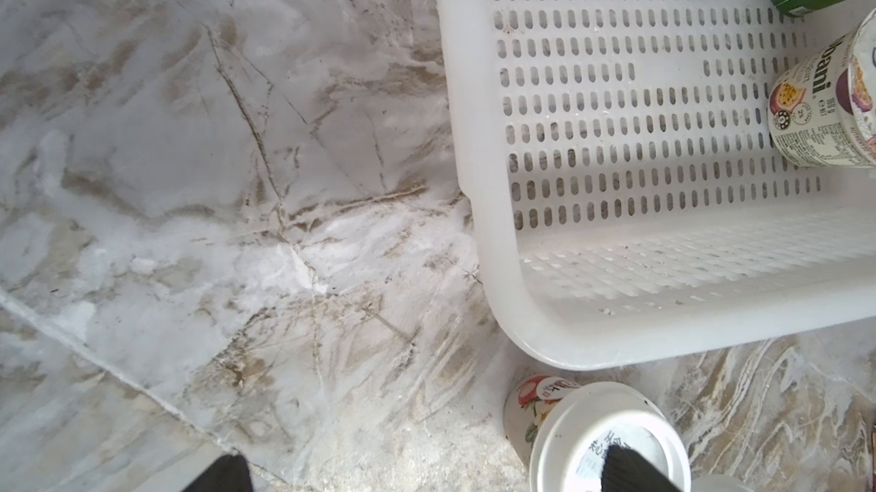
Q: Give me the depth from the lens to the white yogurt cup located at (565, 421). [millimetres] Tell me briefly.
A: It's 178 millimetres away.
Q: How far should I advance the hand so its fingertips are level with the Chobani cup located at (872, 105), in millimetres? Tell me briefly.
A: 166 millimetres along the approach axis.
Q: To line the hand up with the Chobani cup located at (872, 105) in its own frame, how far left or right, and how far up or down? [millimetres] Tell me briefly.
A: Go 238 millimetres to the right and 45 millimetres up.
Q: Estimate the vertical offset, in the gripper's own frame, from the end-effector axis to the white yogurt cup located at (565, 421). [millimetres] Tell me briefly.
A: The gripper should go 59 millimetres down.
